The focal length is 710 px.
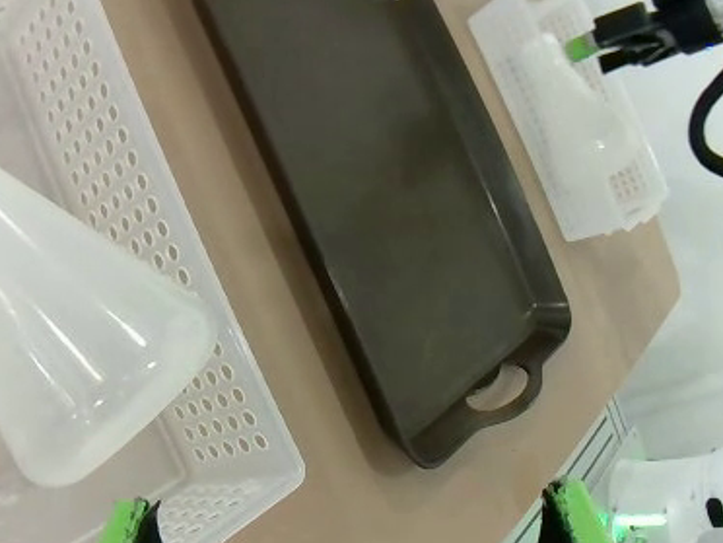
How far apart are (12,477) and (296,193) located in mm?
242

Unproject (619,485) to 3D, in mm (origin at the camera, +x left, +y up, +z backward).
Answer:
(-389, -315, -974)

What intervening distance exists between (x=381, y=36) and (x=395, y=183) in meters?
0.15

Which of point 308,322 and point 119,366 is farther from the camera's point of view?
point 308,322

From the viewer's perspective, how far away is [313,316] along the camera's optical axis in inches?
17.60

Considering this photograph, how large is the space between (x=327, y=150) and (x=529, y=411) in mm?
291

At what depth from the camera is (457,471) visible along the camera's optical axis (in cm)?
50.5

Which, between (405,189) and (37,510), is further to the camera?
(405,189)

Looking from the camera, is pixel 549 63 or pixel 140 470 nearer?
pixel 140 470

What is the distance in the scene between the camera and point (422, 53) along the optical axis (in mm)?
633

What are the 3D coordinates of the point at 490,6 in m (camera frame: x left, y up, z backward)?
(-0.140, 0.282, -0.709)

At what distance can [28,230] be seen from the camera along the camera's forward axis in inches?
10.16

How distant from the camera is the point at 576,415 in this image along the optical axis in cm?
66.3

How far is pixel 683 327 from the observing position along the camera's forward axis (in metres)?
1.77

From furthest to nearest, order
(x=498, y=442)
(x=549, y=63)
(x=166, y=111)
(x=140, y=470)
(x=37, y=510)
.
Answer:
1. (x=549, y=63)
2. (x=498, y=442)
3. (x=166, y=111)
4. (x=140, y=470)
5. (x=37, y=510)

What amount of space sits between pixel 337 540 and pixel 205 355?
0.603 feet

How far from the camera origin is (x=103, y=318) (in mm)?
260

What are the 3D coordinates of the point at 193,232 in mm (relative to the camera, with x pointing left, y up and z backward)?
(75, 18, -307)

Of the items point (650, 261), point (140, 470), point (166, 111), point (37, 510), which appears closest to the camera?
point (37, 510)

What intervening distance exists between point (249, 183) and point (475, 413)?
9.28 inches

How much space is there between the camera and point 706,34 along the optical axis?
0.64 metres

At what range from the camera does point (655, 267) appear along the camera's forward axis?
956 mm

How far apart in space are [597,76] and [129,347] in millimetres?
760
